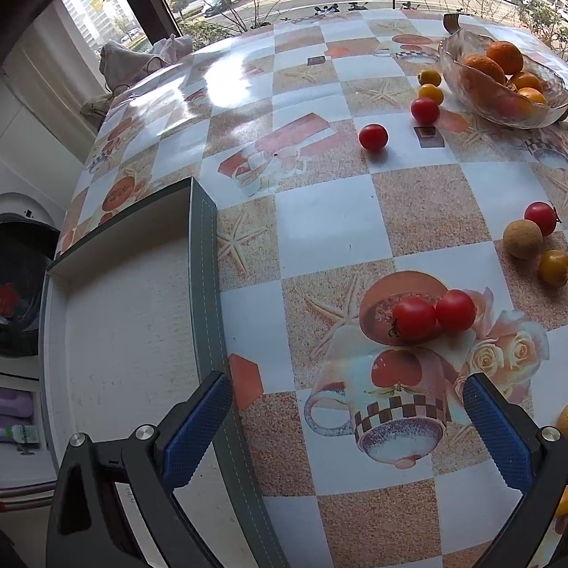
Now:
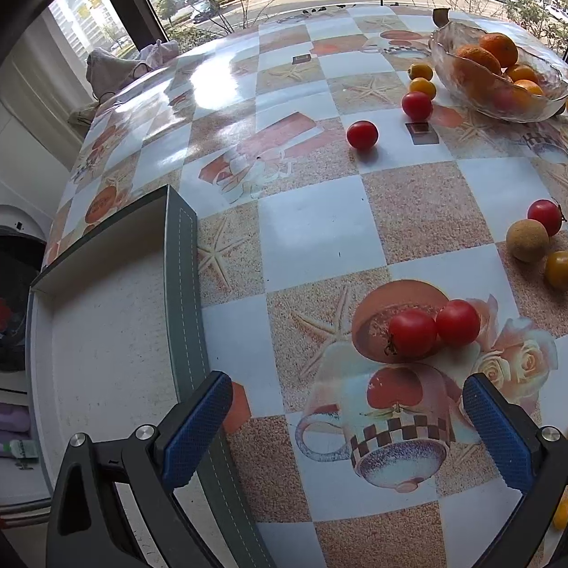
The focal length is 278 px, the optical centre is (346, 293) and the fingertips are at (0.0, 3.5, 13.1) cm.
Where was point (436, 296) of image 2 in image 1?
[436, 286]
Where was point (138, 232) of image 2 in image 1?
[158, 221]
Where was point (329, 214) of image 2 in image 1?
[340, 209]
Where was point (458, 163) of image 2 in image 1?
[462, 166]
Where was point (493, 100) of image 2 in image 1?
[496, 107]
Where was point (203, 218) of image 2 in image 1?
[222, 209]
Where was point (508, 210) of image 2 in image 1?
[507, 211]
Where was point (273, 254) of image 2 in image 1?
[289, 245]
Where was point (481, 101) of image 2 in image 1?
[485, 108]
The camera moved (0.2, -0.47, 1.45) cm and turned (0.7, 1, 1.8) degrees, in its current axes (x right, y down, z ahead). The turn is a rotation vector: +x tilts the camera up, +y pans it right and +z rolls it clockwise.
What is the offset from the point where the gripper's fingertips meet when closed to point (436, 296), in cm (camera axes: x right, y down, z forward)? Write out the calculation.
In image 1: (436, 286)
Lens distortion: small
With the camera's turn undone = (436, 286) rotated by (-0.7, -1, -1.8) degrees = (430, 287)
Shift in y = 287 - 296 = -9 px, too small to triangulate
Depth: about 13.7 cm
Right of the camera: about 4.6 cm
Down from the camera: about 0.1 cm
Offset = (right, down, depth) - fingertips = (4.6, 0.1, 13.7) - (0.0, 3.5, 13.1) = (4.6, -3.4, 0.6) cm
Is that point where the fingertips would close? no
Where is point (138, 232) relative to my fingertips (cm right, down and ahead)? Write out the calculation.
In image 1: (158, 221)
Lens distortion: too large to triangulate
Depth: about 15.0 cm
Right of the camera: about -14.4 cm
Down from the camera: about -4.2 cm
Offset = (right, down, depth) - fingertips = (-14.4, -4.2, 15.0) - (0.0, 3.5, 13.1) = (-14.4, -7.7, 1.9) cm
Is that point where the fingertips would close? no
